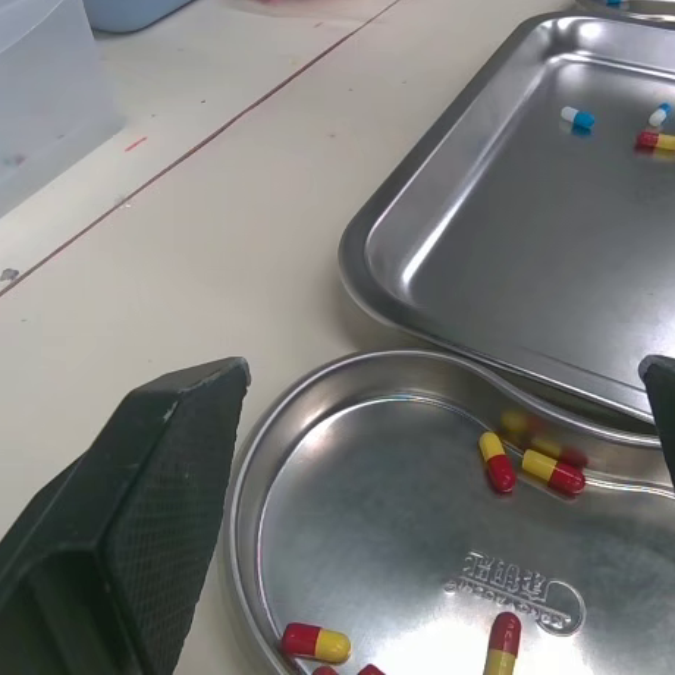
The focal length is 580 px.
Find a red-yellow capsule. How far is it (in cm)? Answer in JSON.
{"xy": [501, 470], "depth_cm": 18.6}
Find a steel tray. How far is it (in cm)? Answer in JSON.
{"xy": [536, 248], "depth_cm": 26.3}
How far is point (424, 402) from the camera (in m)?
0.205
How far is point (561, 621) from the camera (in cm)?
16.1
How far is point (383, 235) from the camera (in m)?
0.239
